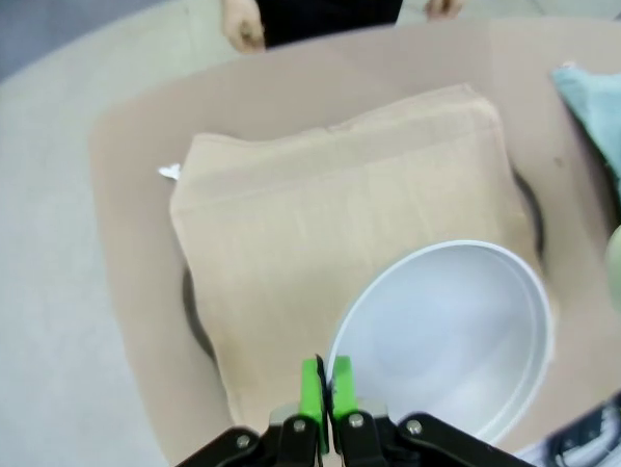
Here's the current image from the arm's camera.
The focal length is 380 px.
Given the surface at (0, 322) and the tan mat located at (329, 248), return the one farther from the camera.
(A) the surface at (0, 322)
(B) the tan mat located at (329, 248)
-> (A)
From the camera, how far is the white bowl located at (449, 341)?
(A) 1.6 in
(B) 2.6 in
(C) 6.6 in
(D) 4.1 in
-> (C)
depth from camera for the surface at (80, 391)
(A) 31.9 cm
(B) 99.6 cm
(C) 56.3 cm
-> (B)
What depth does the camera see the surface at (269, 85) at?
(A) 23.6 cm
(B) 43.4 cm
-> (B)
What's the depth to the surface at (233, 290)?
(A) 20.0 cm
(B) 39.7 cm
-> (B)
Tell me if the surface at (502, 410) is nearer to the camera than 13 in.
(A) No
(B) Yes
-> (B)
